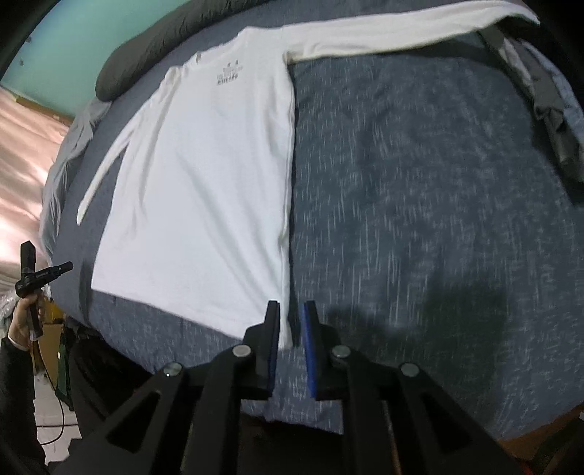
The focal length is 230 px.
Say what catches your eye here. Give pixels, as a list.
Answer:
- white long-sleeved cotton shirt (204, 190)

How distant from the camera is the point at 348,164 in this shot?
0.188 m

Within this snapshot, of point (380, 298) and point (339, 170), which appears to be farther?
point (339, 170)

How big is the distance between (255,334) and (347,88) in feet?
0.925

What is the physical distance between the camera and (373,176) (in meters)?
0.174

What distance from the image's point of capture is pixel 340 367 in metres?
0.074

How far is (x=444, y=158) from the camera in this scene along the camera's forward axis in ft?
0.477

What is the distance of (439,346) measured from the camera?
0.119 metres

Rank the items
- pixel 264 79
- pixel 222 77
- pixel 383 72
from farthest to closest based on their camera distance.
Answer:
pixel 222 77, pixel 264 79, pixel 383 72

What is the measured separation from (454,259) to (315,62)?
33.4 centimetres

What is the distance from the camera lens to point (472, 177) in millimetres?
131

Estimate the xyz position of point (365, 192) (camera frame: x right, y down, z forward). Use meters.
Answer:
(0.065, -0.047, 0.174)

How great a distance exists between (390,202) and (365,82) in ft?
0.571

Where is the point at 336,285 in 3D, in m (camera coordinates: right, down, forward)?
(0.037, 0.028, 0.168)

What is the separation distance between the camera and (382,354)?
13.8 cm

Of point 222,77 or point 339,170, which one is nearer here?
point 339,170

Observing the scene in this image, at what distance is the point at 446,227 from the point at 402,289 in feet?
0.192

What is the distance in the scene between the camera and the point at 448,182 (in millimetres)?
141
